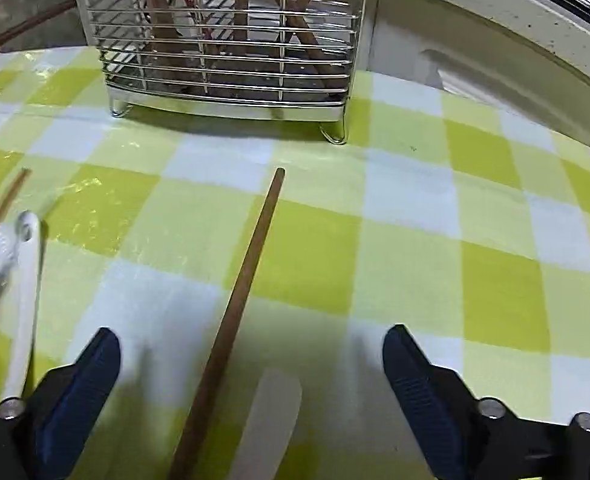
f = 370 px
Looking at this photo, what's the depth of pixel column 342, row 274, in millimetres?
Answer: Pixel column 342, row 274 sits about 173 mm away.
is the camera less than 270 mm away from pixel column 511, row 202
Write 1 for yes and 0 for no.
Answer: 1
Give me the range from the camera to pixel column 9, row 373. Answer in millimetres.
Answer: It's roughly 123 mm from the lens.
